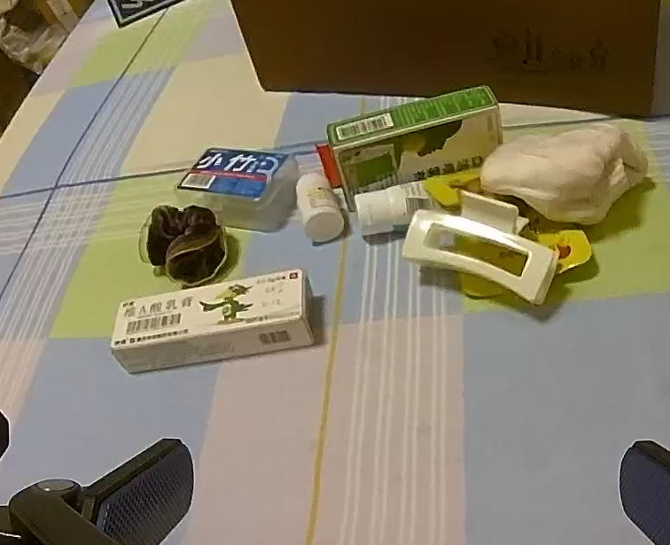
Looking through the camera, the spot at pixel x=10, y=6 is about 119 cm away.
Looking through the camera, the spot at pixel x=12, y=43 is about 123 cm away.
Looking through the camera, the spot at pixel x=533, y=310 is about 37 cm away.
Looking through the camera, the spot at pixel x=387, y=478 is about 32 cm away.
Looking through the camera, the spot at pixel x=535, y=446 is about 31 cm away.
